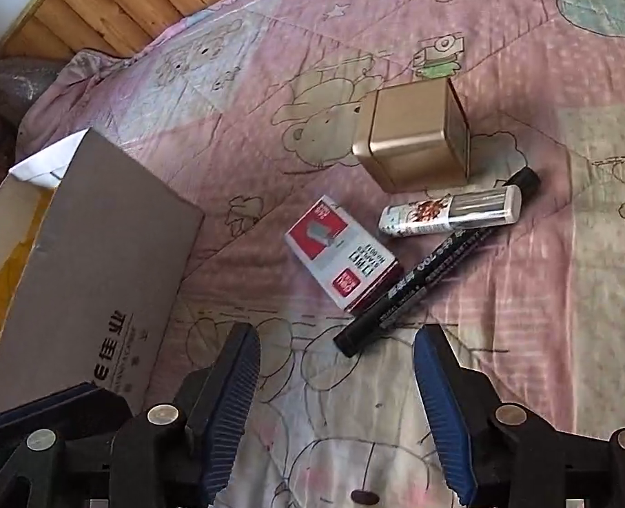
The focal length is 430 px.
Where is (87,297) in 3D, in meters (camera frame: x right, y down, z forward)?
(-0.147, 0.030, 0.249)

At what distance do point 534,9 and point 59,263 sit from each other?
375 millimetres

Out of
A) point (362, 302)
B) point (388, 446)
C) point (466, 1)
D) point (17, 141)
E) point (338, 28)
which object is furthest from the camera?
point (17, 141)

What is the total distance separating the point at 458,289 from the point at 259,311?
124mm

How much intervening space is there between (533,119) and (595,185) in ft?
0.192

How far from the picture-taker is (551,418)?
0.498 feet

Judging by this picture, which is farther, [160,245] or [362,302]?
[160,245]

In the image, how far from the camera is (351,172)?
0.897ft

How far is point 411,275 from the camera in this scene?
206 mm

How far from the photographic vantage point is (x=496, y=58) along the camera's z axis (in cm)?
24.7

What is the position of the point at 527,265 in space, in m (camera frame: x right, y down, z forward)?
(0.103, 0.007, 0.186)

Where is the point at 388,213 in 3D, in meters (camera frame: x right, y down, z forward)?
(0.043, -0.023, 0.234)

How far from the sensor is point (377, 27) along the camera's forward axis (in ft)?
1.081

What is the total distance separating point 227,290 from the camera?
0.288 meters

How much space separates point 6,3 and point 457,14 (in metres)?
0.832

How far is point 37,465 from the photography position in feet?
0.194

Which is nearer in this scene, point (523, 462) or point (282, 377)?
point (523, 462)

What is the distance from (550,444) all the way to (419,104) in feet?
0.595

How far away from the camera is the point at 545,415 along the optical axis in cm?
15.4

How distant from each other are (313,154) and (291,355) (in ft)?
0.474

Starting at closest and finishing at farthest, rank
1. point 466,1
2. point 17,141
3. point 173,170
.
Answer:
1. point 466,1
2. point 173,170
3. point 17,141

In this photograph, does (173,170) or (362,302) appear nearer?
(362,302)

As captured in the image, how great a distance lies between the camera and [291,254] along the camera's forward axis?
268 mm
